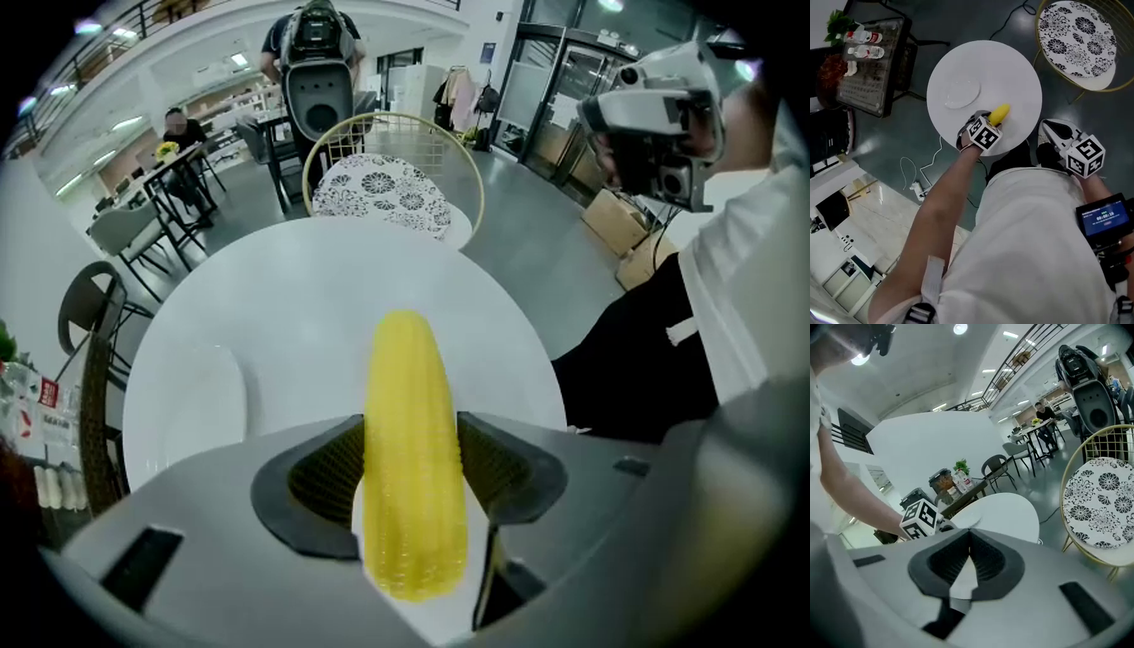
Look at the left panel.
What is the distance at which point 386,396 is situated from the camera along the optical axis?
114 millimetres

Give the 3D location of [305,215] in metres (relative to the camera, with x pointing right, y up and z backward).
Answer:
(-0.850, 0.890, -1.353)

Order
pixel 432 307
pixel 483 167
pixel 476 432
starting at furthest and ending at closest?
pixel 483 167
pixel 432 307
pixel 476 432

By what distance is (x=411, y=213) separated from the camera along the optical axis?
1.788 feet

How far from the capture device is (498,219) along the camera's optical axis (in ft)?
5.30

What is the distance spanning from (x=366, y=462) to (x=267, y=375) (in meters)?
0.11

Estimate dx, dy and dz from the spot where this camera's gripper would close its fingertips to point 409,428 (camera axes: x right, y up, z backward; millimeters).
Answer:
(-7, -8, 7)

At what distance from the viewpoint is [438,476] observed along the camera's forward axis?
8.7cm

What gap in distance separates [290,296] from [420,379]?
15.7cm

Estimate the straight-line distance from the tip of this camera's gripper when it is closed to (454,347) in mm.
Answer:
72

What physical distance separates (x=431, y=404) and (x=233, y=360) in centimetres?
16.6

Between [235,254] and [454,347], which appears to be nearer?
[454,347]

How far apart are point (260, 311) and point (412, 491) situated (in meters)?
0.20

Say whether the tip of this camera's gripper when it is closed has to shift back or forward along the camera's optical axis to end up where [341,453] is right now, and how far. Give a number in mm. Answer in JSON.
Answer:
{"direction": "back", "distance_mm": 25}

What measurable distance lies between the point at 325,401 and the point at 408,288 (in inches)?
5.07

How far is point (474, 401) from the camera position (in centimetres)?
14.3

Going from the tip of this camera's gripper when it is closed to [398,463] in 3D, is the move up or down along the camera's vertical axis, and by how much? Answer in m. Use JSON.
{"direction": "down", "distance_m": 0.026}

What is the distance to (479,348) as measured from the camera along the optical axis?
0.17 meters

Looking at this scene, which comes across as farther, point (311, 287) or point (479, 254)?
point (479, 254)

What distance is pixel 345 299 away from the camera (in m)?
0.18

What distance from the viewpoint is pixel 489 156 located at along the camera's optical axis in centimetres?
269.7

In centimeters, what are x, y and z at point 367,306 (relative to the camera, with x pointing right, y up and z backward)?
(-3.9, 1.5, -18.0)

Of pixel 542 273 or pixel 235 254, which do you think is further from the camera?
pixel 542 273

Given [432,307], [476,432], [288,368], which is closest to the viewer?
[476,432]

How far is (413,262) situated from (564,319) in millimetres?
1462

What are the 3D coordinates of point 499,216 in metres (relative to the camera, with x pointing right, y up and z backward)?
(0.897, 1.044, -1.638)

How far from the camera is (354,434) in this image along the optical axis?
0.317 feet
